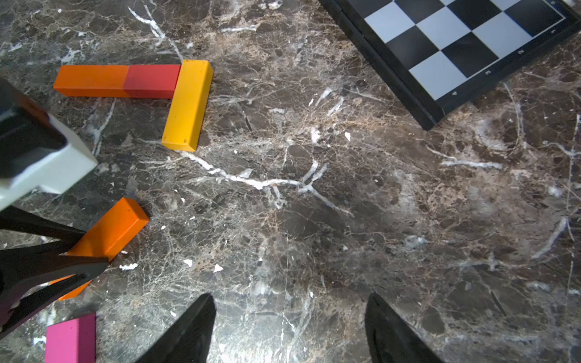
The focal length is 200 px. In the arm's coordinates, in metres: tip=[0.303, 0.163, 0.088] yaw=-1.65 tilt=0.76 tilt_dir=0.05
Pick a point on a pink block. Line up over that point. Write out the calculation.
Pink block: at (70, 339)
Where the gripper would land: (300, 279)
Error right in the picture ≈ -0.186 m
Error up in the picture ≈ -0.045 m
Picture right, in the arm's axes = (cos(yaw), sin(yaw)) = (cos(-1.65), sin(-1.65)) = (-0.079, -0.997)
Picture up, in the arm's axes = (-sin(yaw), cos(yaw)) = (0.997, -0.079)
Move = error right × picture right + error up × picture up = -0.186 × (-0.079, -0.997) + (-0.045) × (0.997, -0.079) = (-0.030, 0.189) m
Goal = tip + move = (0.303, 0.163) + (-0.030, 0.189) = (0.273, 0.352) m
Length of the move = √((-0.030)² + 0.189²) = 0.191 m
Lined up already (within 0.02 m)? 0.191 ≥ 0.02, so no
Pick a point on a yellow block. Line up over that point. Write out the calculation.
Yellow block: at (188, 105)
Where the gripper would land: (300, 279)
Error right in the picture ≈ -0.109 m
Error up in the picture ≈ 0.151 m
Picture right, in the arm's axes = (cos(yaw), sin(yaw)) = (cos(-1.65), sin(-1.65)) = (-0.079, -0.997)
Picture up, in the arm's axes = (-sin(yaw), cos(yaw)) = (0.997, -0.079)
Move = error right × picture right + error up × picture up = -0.109 × (-0.079, -0.997) + 0.151 × (0.997, -0.079) = (0.159, 0.097) m
Goal = tip + move = (0.303, 0.163) + (0.159, 0.097) = (0.462, 0.260) m
Length of the move = √(0.159² + 0.097²) = 0.186 m
Lined up already (within 0.02 m)? 0.186 ≥ 0.02, so no
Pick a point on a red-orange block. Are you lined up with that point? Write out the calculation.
Red-orange block: at (152, 81)
Where the gripper would land: (300, 279)
Error right in the picture ≈ -0.154 m
Error up in the picture ≈ 0.181 m
Picture right, in the arm's axes = (cos(yaw), sin(yaw)) = (cos(-1.65), sin(-1.65)) = (-0.079, -0.997)
Picture up, in the arm's axes = (-sin(yaw), cos(yaw)) = (0.997, -0.079)
Move = error right × picture right + error up × picture up = -0.154 × (-0.079, -0.997) + 0.181 × (0.997, -0.079) = (0.193, 0.139) m
Goal = tip + move = (0.303, 0.163) + (0.193, 0.139) = (0.496, 0.302) m
Length of the move = √(0.193² + 0.139²) = 0.238 m
Lined up (within 0.02 m)? 0.238 ≥ 0.02, so no
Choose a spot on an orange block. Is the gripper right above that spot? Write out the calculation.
Orange block: at (109, 233)
Where the gripper would land: (300, 279)
Error right in the picture ≈ -0.168 m
Error up in the picture ≈ 0.033 m
Picture right, in the arm's axes = (cos(yaw), sin(yaw)) = (cos(-1.65), sin(-1.65)) = (-0.079, -0.997)
Picture up, in the arm's axes = (-sin(yaw), cos(yaw)) = (0.997, -0.079)
Move = error right × picture right + error up × picture up = -0.168 × (-0.079, -0.997) + 0.033 × (0.997, -0.079) = (0.046, 0.165) m
Goal = tip + move = (0.303, 0.163) + (0.046, 0.165) = (0.349, 0.328) m
Length of the move = √(0.046² + 0.165²) = 0.171 m
Lined up (within 0.02 m)? 0.171 ≥ 0.02, so no
